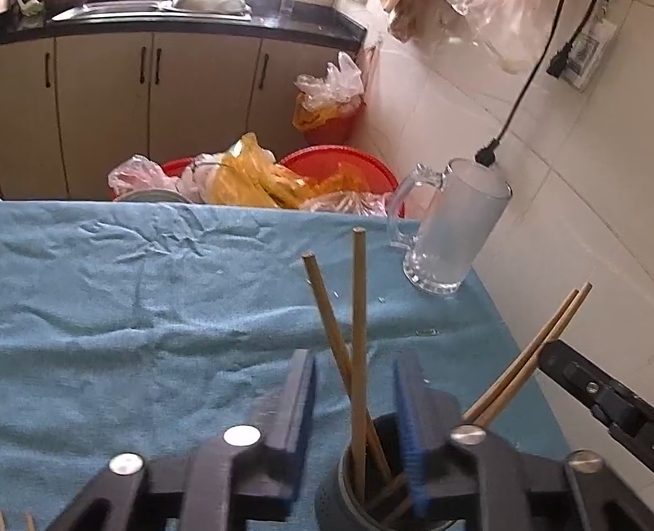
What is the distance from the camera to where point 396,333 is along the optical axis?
0.401 m

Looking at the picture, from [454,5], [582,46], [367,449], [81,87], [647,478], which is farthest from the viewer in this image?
[81,87]

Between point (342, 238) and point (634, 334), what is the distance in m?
0.401

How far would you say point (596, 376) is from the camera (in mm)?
146

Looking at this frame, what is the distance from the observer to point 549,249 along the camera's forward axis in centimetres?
51.1

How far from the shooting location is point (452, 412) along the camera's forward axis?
89 mm

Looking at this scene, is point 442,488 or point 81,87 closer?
point 442,488

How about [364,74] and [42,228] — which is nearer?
[42,228]

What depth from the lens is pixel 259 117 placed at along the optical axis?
4.318 feet

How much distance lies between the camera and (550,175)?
0.503m

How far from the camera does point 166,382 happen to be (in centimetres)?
30.1

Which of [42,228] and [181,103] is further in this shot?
[181,103]

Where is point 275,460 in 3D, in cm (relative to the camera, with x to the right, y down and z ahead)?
(-1.2, 4.3, 7.8)

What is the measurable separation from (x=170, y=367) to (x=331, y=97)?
0.976 meters

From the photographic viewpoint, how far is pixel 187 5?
109.9cm

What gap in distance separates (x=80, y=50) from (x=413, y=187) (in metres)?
1.245

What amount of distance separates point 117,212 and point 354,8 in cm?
127.1

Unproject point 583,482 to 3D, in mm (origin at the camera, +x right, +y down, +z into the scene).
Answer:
(53, 46, 59)

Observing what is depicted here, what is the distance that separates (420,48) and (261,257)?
728 millimetres

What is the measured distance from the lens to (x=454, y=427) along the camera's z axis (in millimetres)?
83

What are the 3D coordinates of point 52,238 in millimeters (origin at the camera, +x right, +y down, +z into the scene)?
(-321, -29, 371)

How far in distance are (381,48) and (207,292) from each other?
3.217ft

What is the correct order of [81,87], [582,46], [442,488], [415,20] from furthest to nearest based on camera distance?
[81,87]
[415,20]
[582,46]
[442,488]
